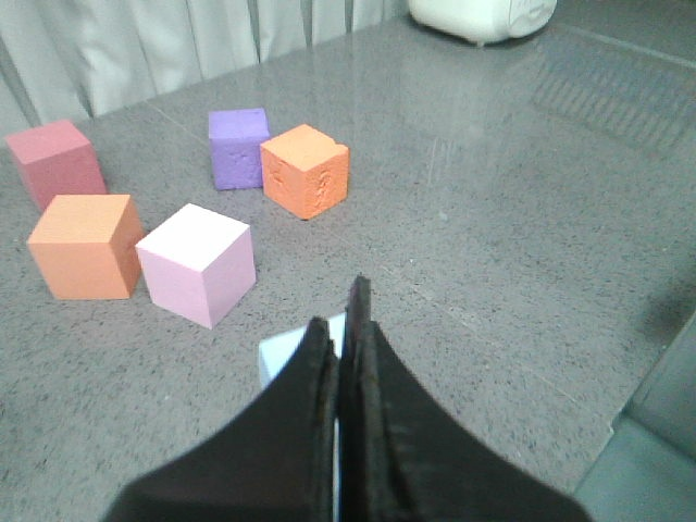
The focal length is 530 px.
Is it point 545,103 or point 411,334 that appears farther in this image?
point 545,103

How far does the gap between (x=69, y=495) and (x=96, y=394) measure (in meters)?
0.07

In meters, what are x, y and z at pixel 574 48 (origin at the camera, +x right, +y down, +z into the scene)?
(0.368, -0.308, 0.877)

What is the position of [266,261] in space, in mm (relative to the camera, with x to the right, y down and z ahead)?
(-73, 22, 472)

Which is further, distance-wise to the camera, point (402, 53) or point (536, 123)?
point (402, 53)

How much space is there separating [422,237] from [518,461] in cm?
22.0

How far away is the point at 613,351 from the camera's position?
0.41m

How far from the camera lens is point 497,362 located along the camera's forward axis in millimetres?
396

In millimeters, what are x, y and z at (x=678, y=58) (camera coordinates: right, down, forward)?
(526, -286, 858)

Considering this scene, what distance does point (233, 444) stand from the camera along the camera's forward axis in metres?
0.07

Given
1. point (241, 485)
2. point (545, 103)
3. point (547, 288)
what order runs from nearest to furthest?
point (241, 485)
point (547, 288)
point (545, 103)

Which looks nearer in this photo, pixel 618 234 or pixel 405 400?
pixel 405 400

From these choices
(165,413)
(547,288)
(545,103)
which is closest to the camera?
(165,413)

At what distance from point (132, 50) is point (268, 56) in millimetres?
213

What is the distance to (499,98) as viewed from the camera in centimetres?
73.2

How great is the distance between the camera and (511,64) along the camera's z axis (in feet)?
2.69

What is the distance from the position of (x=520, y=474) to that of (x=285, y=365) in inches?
1.74

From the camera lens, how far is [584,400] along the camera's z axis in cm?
37.4

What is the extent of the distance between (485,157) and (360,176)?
15.3 cm

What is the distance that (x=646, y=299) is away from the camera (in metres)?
0.45

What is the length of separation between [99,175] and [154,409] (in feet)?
0.86

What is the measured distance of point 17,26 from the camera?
0.55 meters

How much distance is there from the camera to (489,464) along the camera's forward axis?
0.07 metres
